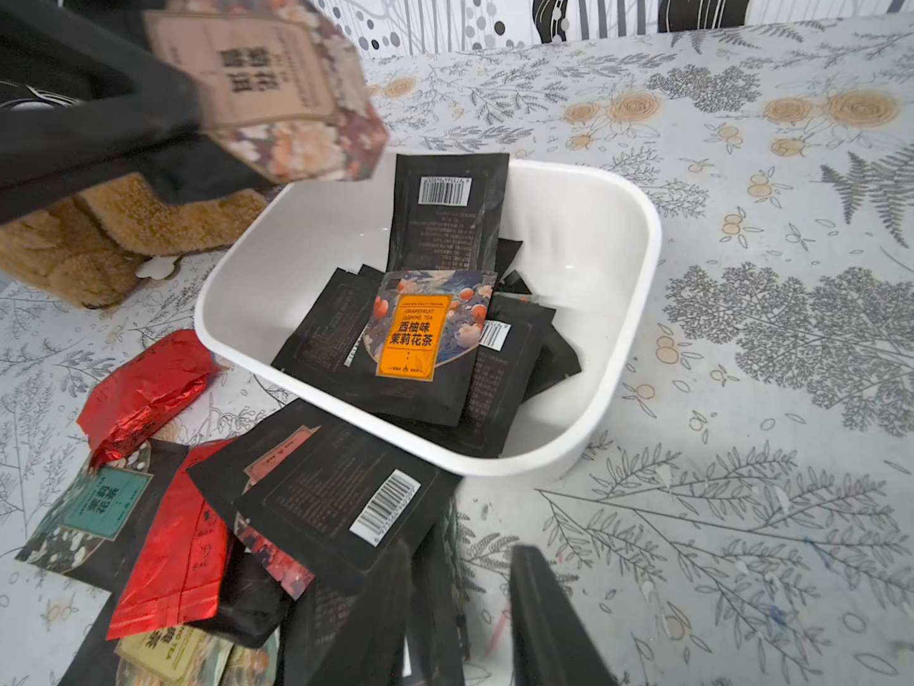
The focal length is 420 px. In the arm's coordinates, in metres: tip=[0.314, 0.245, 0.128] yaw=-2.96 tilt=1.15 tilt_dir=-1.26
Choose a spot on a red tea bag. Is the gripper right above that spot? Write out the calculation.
Red tea bag: at (156, 384)
Spot straight below the gripper: (528, 627)
Gap right in the picture ≈ -0.234 m
Gap up in the picture ≈ 0.126 m
Picture right, in the arm's axes = (cos(yaw), sin(yaw)) = (cos(-2.96), sin(-2.96)) = (-0.984, -0.181)
Picture up, in the arm's axes = (-sin(yaw), cos(yaw)) = (0.181, -0.984)
Move = gap right × picture right + gap up × picture up = -0.234 × (-0.984, -0.181) + 0.126 × (0.181, -0.984) = (0.253, -0.082) m
Goal = tip + move = (0.314, 0.245) + (0.253, -0.082) = (0.567, 0.163) m
Length of the move = √(0.253² + (-0.082)²) = 0.266 m
Lined up (within 0.02 m)? 0.266 ≥ 0.02, so no
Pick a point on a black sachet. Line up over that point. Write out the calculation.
Black sachet: at (450, 191)
Spot straight below the gripper: (528, 627)
Gap right in the picture ≈ -0.021 m
Gap up in the picture ≈ 0.202 m
Picture right, in the arm's axes = (cos(yaw), sin(yaw)) = (cos(-2.96), sin(-2.96)) = (-0.984, -0.181)
Picture up, in the arm's axes = (-sin(yaw), cos(yaw)) = (0.181, -0.984)
Move = gap right × picture right + gap up × picture up = -0.021 × (-0.984, -0.181) + 0.202 × (0.181, -0.984) = (0.057, -0.195) m
Goal = tip + move = (0.314, 0.245) + (0.057, -0.195) = (0.371, 0.050) m
Length of the move = √(0.057² + (-0.195)²) = 0.203 m
Lined up before moving (within 0.02 m)? 0.203 ≥ 0.02, so no
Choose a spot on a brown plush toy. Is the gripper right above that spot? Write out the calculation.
Brown plush toy: at (77, 248)
Spot straight below the gripper: (528, 627)
Gap right in the picture ≈ -0.344 m
Gap up in the picture ≈ 0.242 m
Picture right, in the arm's axes = (cos(yaw), sin(yaw)) = (cos(-2.96), sin(-2.96)) = (-0.984, -0.181)
Picture up, in the arm's axes = (-sin(yaw), cos(yaw)) = (0.181, -0.984)
Move = gap right × picture right + gap up × picture up = -0.344 × (-0.984, -0.181) + 0.242 × (0.181, -0.984) = (0.382, -0.176) m
Goal = tip + move = (0.314, 0.245) + (0.382, -0.176) = (0.696, 0.069) m
Length of the move = √(0.382² + (-0.176)²) = 0.421 m
Lined up (within 0.02 m)? 0.421 ≥ 0.02, so no
